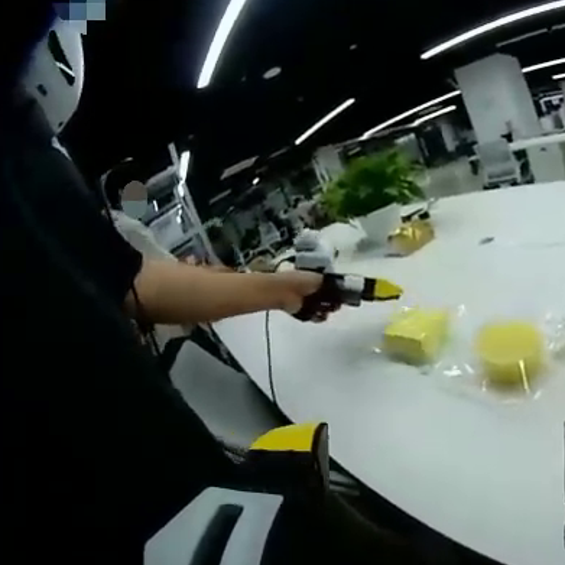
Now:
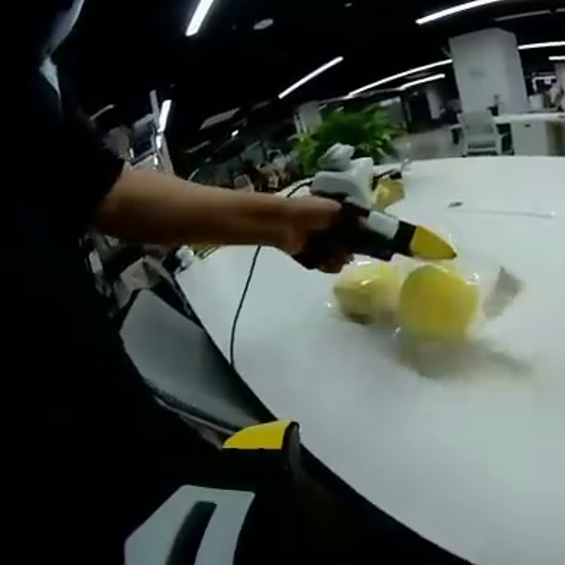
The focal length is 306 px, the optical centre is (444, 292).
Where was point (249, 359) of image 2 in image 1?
[293, 396]
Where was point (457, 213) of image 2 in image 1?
[488, 249]
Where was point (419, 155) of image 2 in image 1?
[442, 192]
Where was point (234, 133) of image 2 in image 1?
[255, 181]
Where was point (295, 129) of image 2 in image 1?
[315, 173]
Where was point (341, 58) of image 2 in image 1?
[353, 100]
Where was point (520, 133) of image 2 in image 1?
[537, 158]
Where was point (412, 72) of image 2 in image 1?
[424, 107]
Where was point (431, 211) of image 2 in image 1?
[463, 250]
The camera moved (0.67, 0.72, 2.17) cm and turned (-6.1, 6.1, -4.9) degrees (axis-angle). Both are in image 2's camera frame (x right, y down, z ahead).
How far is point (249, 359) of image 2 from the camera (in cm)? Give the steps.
Match in image 1: (293, 396)
Lens distortion: too large to triangulate
Estimated depth ≈ 38.9 cm
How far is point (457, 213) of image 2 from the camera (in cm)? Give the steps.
Match in image 1: (488, 249)
Lens distortion: small
Without the rotation = (488, 249) rotated by (6.1, -6.1, 4.9) degrees = (461, 218)
Parallax in y = 218 - 213 = 5 px, too small to triangulate
Estimated depth ≈ 68.2 cm
